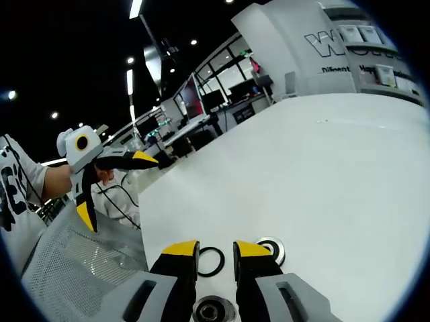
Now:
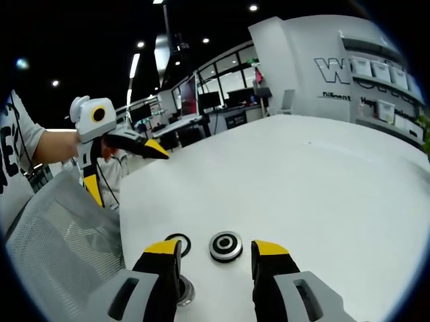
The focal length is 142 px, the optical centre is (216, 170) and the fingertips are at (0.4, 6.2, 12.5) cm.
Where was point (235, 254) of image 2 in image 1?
[278, 263]
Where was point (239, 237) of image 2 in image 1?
[280, 243]
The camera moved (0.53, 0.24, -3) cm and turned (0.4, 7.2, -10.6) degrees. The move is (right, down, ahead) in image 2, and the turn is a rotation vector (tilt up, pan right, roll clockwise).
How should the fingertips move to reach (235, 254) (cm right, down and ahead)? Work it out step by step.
Same point in image 1: (278, 263)
Lens distortion: too large to triangulate
Estimated depth ≈ 14.3 cm
Right of the camera ≈ 2.2 cm
Down from the camera ≈ 9.7 cm
From the fingertips = (right, down, depth) - fingertips = (2.2, 9.7, 14.3) - (0.4, 6.2, 12.5) = (1.8, 3.5, 1.8) cm
Is that point where the fingertips would close? no
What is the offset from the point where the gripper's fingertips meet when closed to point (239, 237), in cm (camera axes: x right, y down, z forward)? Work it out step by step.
Same point in image 1: (280, 243)
Lens distortion: too large to triangulate
Estimated depth ≈ 16.2 cm
Right of the camera ≈ 2.9 cm
Down from the camera ≈ 8.4 cm
From the fingertips = (right, down, depth) - fingertips = (2.9, 8.4, 16.2) - (0.4, 6.2, 12.5) = (2.5, 2.2, 3.7) cm
Is that point where the fingertips would close? no
